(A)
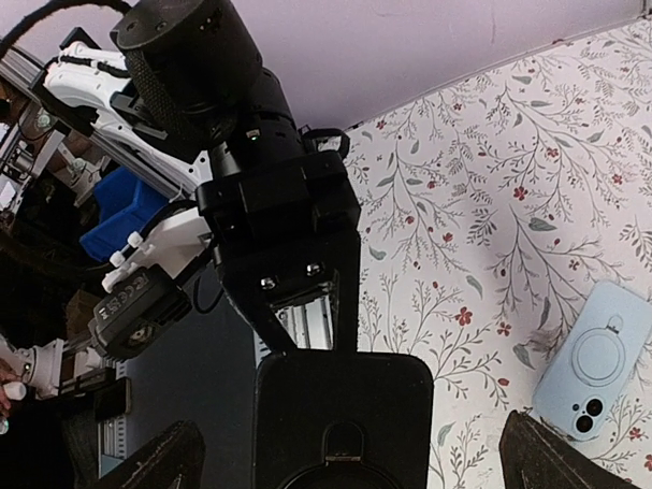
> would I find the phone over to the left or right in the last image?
Right.
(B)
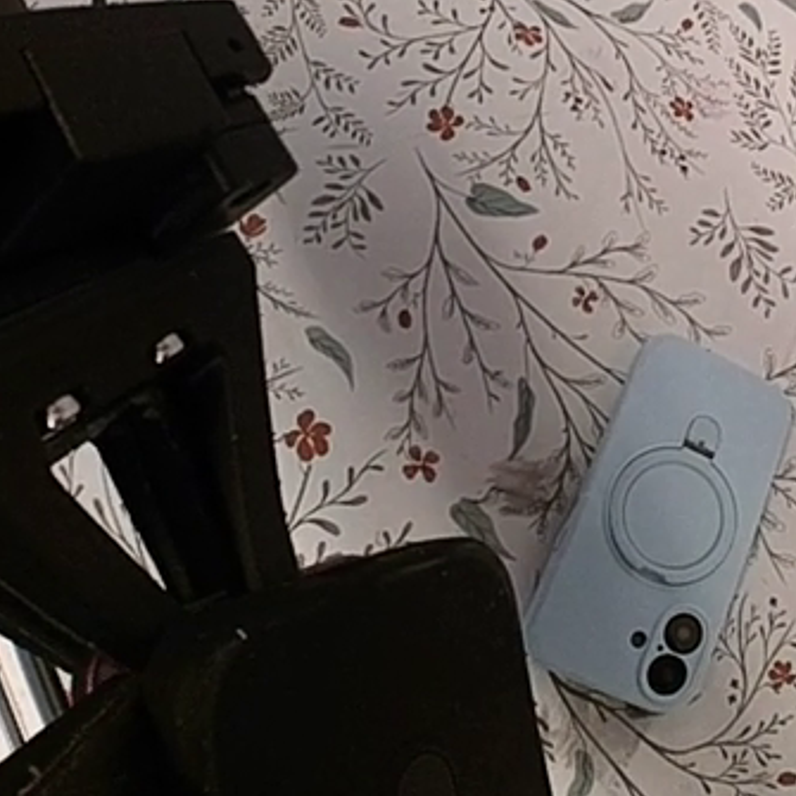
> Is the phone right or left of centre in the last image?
Right.
